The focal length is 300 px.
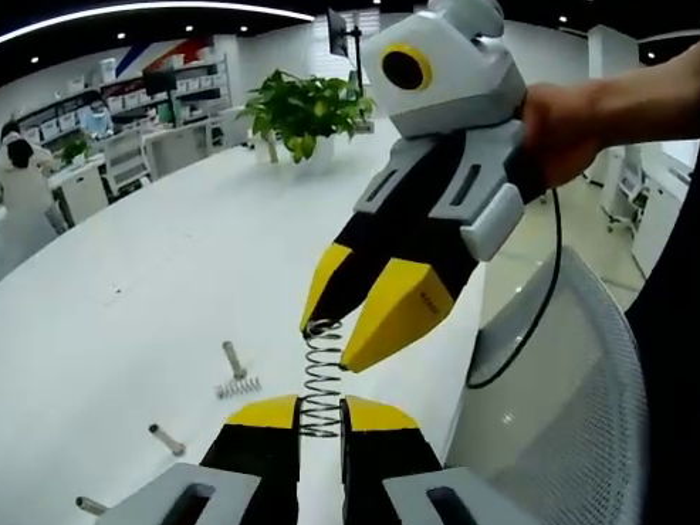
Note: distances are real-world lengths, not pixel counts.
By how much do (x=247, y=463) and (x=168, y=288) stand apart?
0.488m

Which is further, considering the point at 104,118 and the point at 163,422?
the point at 104,118

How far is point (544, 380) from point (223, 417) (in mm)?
336

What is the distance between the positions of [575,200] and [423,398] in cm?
368.3

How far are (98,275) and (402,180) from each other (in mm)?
662

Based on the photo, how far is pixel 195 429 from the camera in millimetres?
256

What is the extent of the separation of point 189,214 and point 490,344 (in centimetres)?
73.7

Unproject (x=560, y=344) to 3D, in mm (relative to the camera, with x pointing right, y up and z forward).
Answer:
(212, -81, 239)

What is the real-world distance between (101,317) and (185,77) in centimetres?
641.2

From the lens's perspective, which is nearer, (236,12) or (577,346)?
(577,346)

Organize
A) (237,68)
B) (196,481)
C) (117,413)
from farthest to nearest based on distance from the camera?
(237,68), (117,413), (196,481)

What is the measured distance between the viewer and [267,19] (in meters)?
4.827

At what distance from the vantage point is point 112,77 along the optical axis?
323.9 centimetres

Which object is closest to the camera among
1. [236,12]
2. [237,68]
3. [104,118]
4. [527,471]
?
[527,471]

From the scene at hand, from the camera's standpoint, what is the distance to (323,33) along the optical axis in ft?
15.997

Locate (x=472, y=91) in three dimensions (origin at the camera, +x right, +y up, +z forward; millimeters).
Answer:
(57, 77, 113)

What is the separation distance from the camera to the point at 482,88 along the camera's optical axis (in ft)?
0.356

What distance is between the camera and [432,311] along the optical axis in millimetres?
112

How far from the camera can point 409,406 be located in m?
0.289

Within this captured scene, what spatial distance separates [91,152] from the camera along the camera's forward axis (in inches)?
90.59

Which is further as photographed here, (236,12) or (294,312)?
(236,12)

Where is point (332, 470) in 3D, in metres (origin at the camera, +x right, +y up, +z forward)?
(-0.012, -0.195, 0.232)

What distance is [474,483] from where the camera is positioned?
0.050 m
